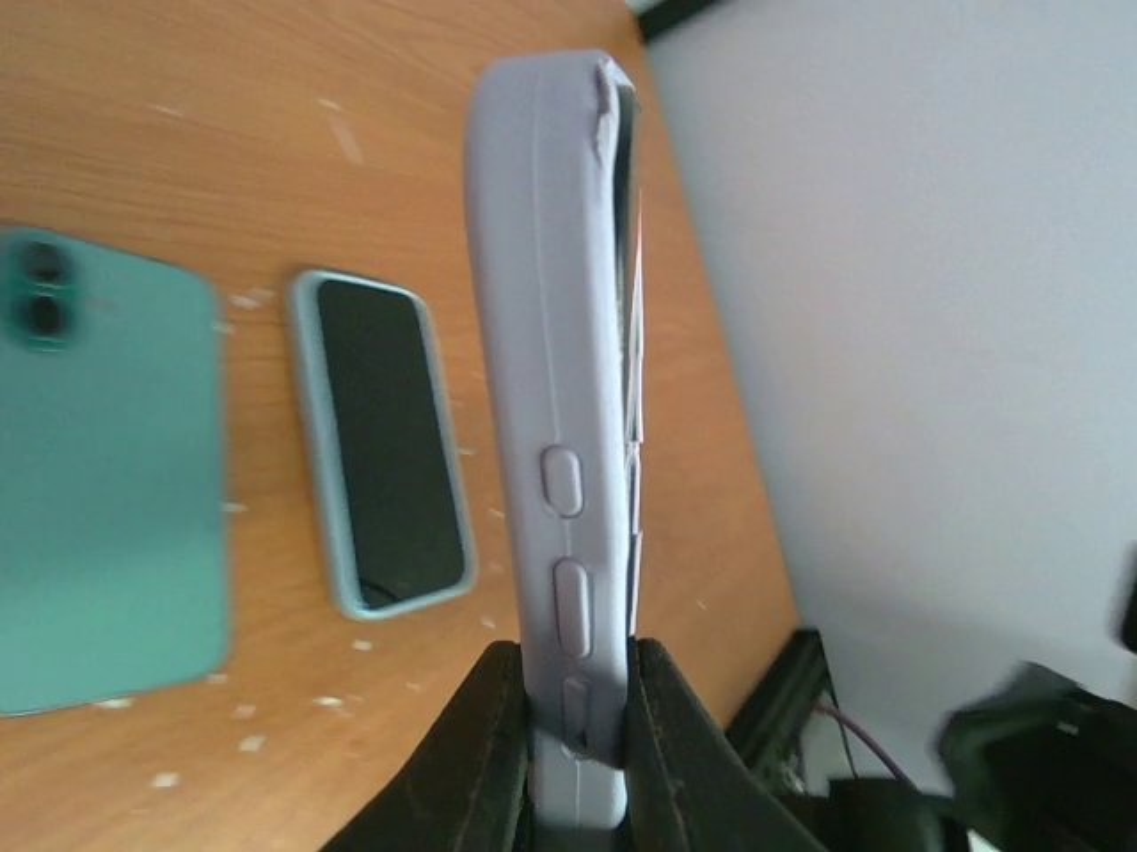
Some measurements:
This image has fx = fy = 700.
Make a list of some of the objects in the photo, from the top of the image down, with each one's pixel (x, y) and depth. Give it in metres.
1. light blue smartphone: [398, 540]; 0.303 m
2. teal phone case: [114, 549]; 0.215 m

